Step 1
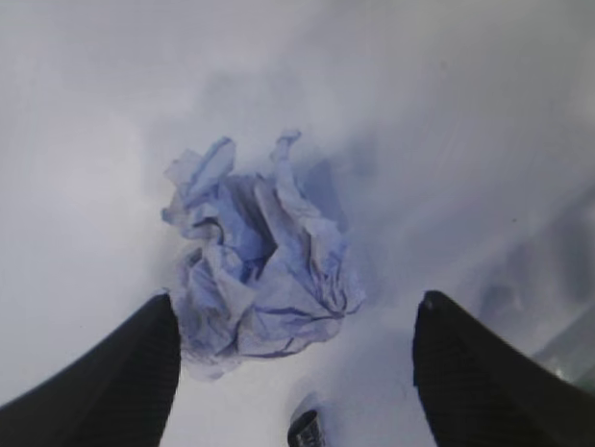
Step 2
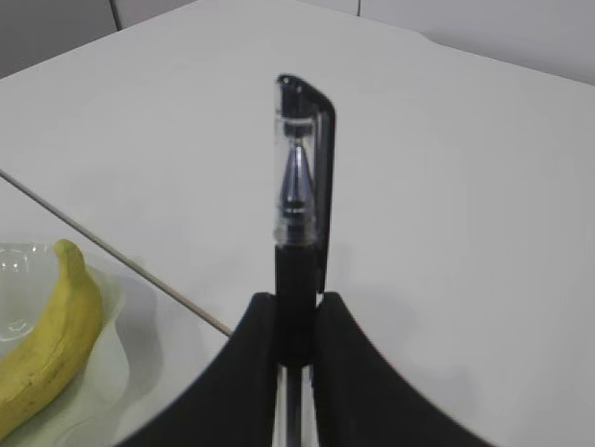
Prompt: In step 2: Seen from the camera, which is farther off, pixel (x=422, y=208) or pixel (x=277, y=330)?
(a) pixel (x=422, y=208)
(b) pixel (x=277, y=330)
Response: a

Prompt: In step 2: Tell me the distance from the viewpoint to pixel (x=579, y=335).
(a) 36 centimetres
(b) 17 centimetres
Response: a

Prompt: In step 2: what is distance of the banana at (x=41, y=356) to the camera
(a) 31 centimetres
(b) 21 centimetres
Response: a

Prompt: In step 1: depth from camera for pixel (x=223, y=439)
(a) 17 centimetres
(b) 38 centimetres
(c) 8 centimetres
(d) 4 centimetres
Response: a

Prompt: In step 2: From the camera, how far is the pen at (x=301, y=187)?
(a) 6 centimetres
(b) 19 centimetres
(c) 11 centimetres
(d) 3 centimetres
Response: c

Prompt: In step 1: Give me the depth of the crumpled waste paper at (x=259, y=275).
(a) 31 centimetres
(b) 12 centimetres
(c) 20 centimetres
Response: b

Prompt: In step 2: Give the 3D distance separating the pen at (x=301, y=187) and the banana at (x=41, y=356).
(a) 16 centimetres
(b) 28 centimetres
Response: b

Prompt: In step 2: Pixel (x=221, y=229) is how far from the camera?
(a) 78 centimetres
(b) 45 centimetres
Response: b

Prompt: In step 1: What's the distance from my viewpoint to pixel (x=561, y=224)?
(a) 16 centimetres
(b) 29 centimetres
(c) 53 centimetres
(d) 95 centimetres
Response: a

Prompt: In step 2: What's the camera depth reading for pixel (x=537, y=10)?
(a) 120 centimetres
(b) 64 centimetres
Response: b

